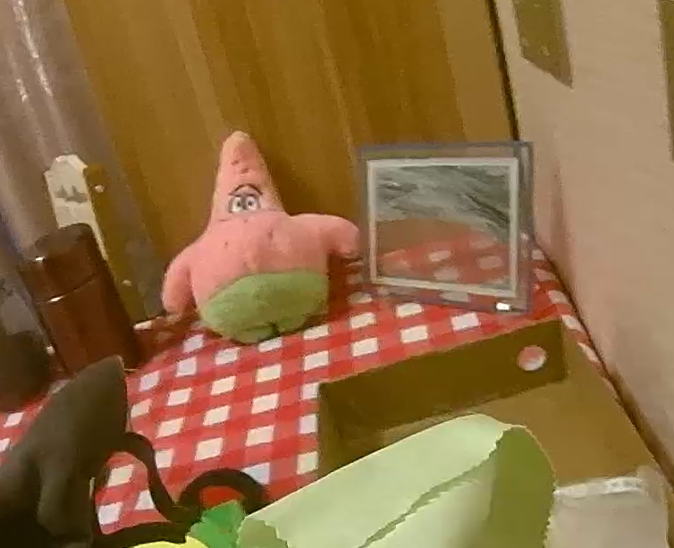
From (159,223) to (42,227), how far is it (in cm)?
111.9

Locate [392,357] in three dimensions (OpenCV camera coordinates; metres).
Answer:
(0.057, 0.085, 0.681)

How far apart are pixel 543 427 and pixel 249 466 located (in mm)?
266

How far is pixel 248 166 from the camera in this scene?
2.687ft

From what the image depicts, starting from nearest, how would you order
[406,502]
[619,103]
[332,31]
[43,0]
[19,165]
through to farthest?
[406,502]
[619,103]
[332,31]
[43,0]
[19,165]

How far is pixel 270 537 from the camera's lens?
13.9 cm

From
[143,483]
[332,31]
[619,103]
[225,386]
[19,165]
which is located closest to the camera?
[619,103]

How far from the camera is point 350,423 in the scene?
1.851ft

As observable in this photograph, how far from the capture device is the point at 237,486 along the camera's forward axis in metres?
0.558

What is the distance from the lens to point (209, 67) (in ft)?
2.654

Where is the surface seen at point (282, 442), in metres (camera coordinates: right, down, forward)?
(-0.052, 0.155, 0.609)

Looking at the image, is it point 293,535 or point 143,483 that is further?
point 143,483

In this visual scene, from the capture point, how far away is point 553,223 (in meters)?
0.716

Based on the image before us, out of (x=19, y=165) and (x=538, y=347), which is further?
(x=19, y=165)

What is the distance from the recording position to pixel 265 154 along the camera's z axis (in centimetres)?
85.5

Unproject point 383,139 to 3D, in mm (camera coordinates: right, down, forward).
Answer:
(56, -173, 843)

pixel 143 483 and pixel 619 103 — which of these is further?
pixel 143 483

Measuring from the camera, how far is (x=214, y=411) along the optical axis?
693 millimetres

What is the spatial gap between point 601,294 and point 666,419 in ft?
0.564

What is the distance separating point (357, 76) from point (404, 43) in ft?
0.232

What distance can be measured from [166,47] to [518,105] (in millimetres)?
442

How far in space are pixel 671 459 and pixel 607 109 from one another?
0.248 m

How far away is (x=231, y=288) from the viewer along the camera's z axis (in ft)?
2.477
